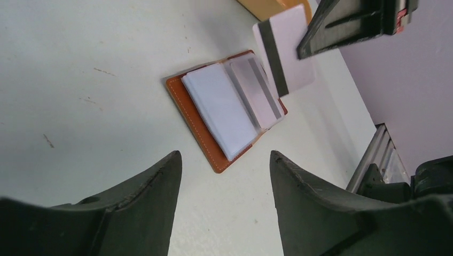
What's the spacing between the jaw tips and the card holder near column 219, row 162?
3.2 inches
